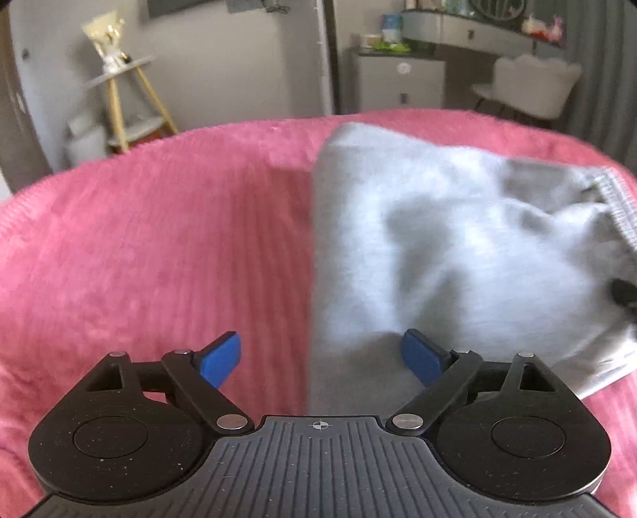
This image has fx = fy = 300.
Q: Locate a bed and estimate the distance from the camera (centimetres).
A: (139,247), 27.4 centimeters
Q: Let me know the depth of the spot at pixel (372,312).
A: 15.9 centimeters.
